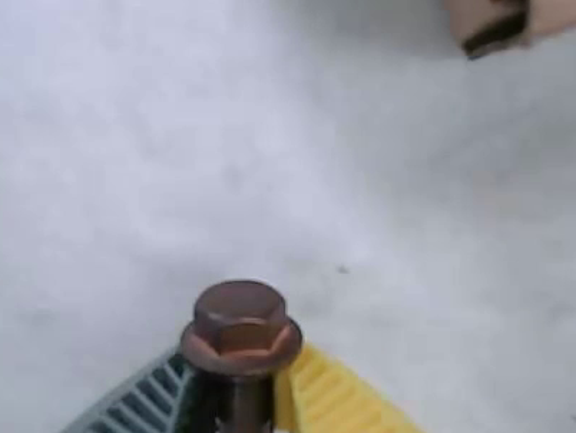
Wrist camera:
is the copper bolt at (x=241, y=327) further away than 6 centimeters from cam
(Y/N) Y
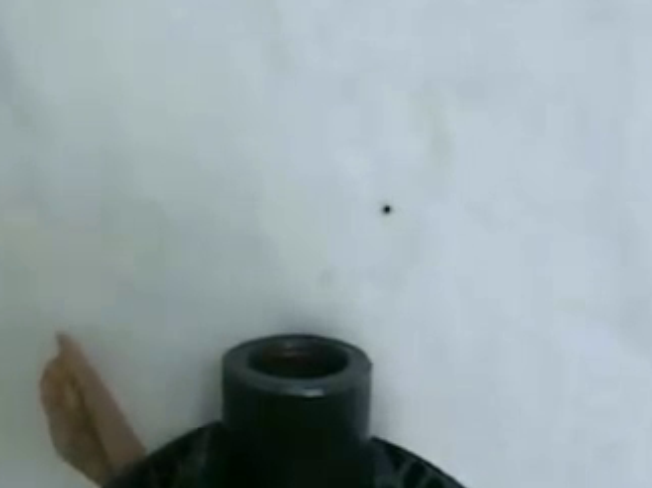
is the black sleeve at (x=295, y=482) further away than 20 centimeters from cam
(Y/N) N
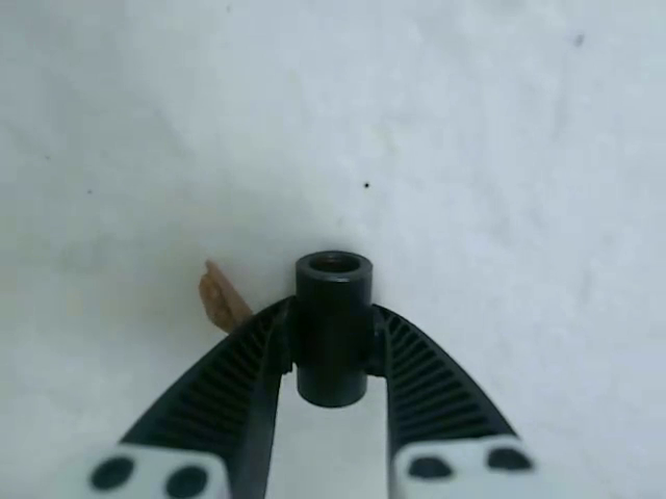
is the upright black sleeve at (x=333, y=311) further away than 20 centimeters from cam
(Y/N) N
